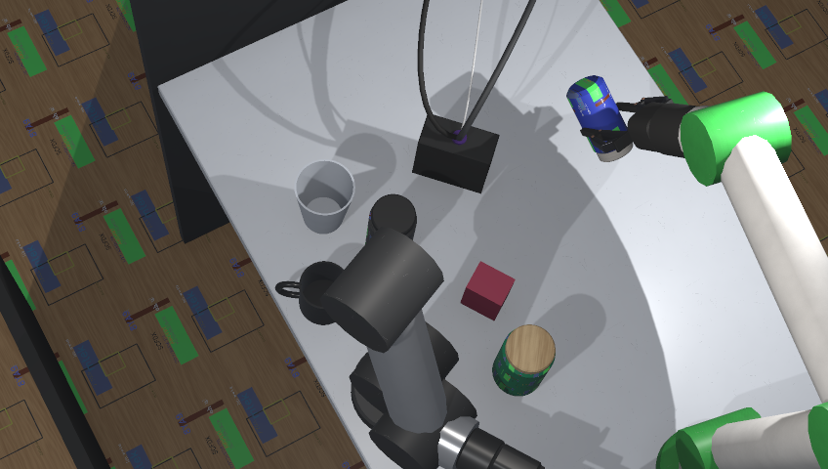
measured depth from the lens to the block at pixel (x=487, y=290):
2.07m.
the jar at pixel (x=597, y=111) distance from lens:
2.01m.
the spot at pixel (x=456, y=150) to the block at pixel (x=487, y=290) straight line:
0.22m.
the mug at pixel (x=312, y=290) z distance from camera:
2.12m.
